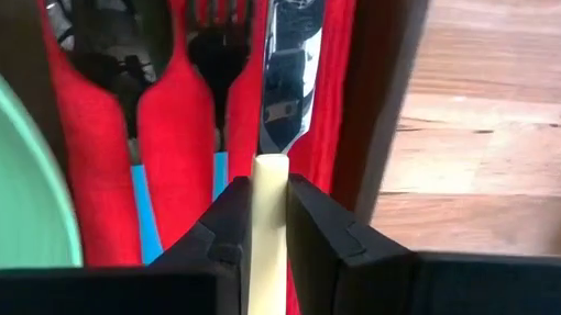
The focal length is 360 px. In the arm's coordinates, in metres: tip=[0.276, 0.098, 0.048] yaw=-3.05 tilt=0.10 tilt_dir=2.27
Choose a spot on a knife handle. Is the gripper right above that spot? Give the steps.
Knife handle: at (270, 243)
Where the gripper would land: (248, 122)
Error right in the image ~ 0.000 m
Error up in the image ~ -0.009 m
Image right, in the arm's axes = (cos(yaw), sin(yaw)) = (cos(-3.05), sin(-3.05)) = (-0.996, -0.091)
Image up, in the arm's axes = (-sin(yaw), cos(yaw)) = (0.091, -0.996)
Move = error right * image right + error up * image up = 0.000 * (-0.996, -0.091) + (-0.009) * (0.091, -0.996) = (-0.001, 0.009) m
New position = tip + move = (0.276, 0.098) + (-0.001, 0.009) = (0.275, 0.107) m
Length of the move = sqrt((-0.001)**2 + 0.009**2) = 0.009 m
Lined up (within 0.02 m)? 0.009 < 0.02, so yes
